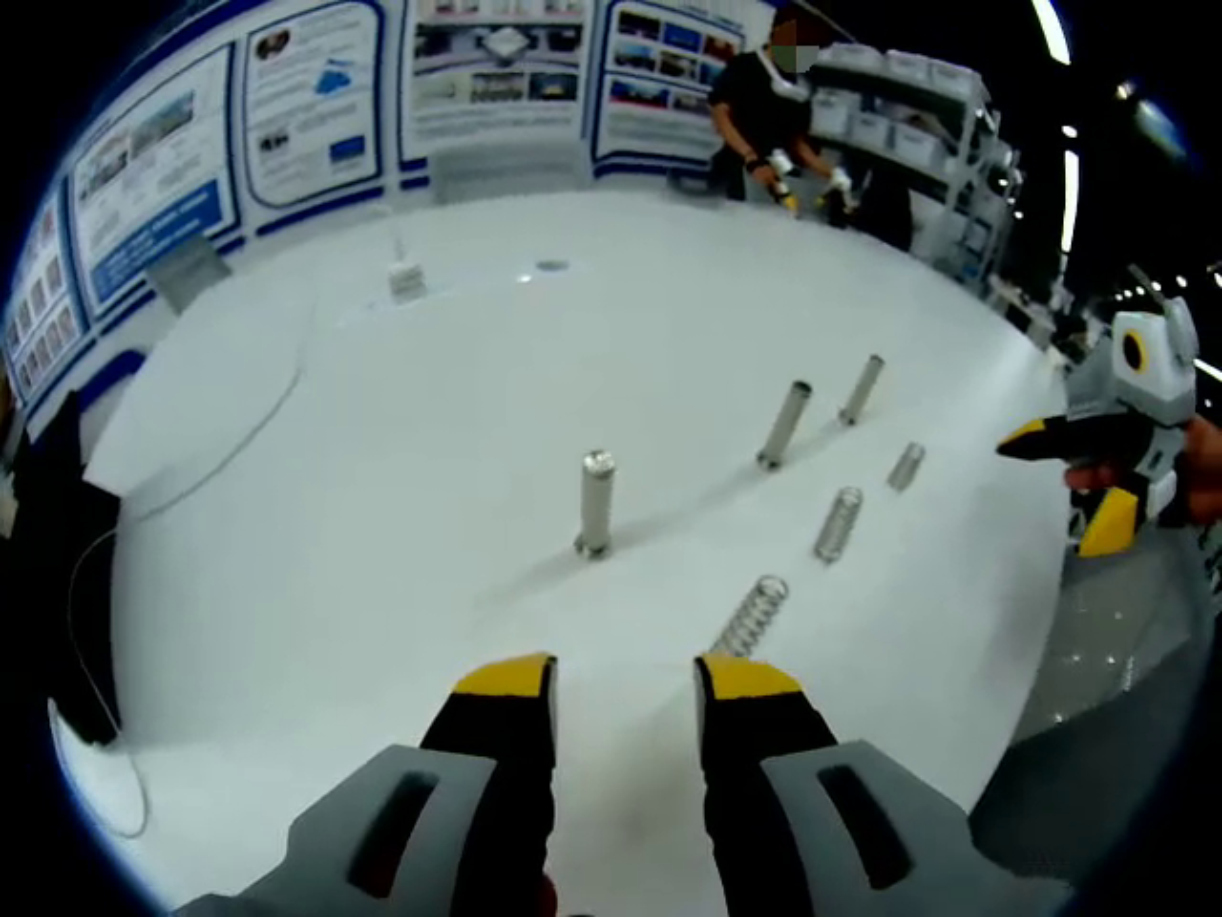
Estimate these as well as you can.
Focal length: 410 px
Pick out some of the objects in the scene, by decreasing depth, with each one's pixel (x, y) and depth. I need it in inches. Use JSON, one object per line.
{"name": "silver metal cylinder", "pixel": [873, 367], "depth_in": 9.4}
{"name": "silver metal cylinder", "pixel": [909, 461], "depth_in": 9.3}
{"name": "silver metal cylinder", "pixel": [797, 400], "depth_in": 7.7}
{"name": "silver metal cylinder", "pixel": [833, 537], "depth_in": 7.6}
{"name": "silver metal cylinder", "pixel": [592, 541], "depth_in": 6.9}
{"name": "metal spring", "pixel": [747, 625], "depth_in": 6.4}

